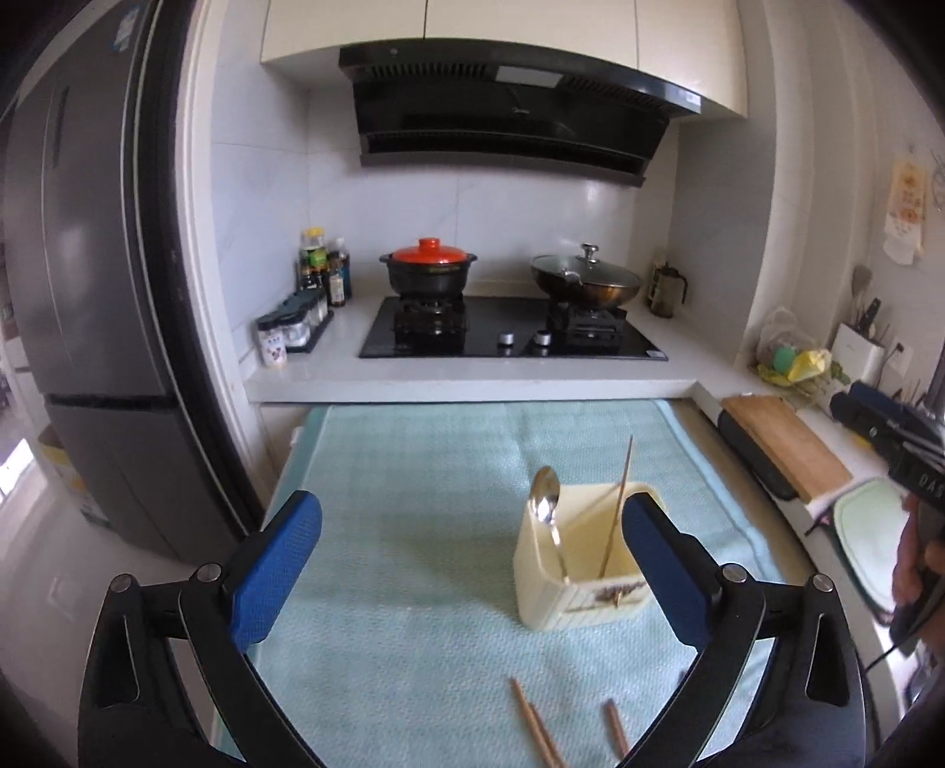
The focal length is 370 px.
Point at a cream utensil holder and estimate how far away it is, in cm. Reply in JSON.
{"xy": [582, 565], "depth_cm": 38.9}
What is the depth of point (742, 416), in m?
0.588
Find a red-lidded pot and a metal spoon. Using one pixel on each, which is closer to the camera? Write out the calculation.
Red-lidded pot: at (430, 272), depth ≈ 82.2 cm
Metal spoon: at (547, 511), depth ≈ 36.9 cm
Compare the depths: 36.9 < 82.2
Closer: metal spoon
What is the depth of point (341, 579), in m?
0.397
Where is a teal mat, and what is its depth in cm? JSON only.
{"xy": [414, 503], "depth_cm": 51.7}
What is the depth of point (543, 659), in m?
0.321
